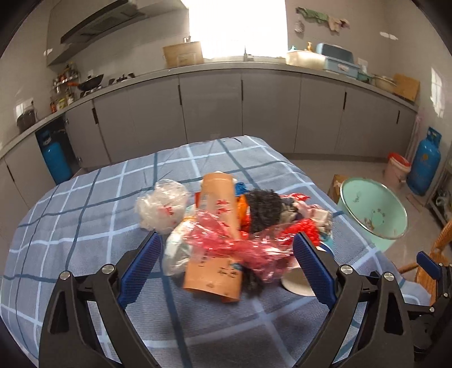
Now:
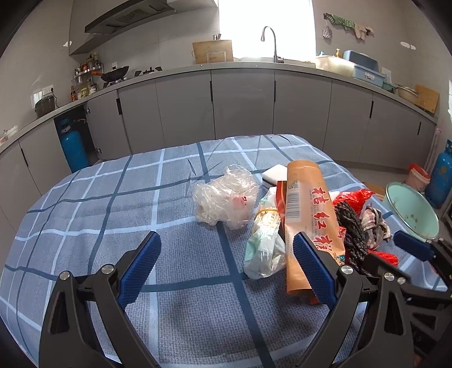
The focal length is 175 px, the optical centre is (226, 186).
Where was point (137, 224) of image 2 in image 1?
[100, 231]
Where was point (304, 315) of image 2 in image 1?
[217, 311]
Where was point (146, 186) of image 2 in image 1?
[109, 198]
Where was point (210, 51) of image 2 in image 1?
[180, 54]
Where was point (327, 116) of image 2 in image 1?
[298, 111]
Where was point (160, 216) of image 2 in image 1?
[116, 224]
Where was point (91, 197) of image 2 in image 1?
[67, 210]
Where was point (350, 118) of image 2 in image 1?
[322, 111]
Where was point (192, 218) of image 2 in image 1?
[137, 225]
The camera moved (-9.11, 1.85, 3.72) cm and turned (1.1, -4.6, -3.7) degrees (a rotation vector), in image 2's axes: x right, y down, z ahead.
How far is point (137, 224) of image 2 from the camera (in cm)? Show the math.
Match in image 1: (100, 231)
Lens distortion: too large to triangulate
Depth: about 25.8 cm
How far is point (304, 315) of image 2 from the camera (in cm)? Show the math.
Match in image 1: (217, 311)
Lens distortion: too large to triangulate
Depth: about 13.5 cm
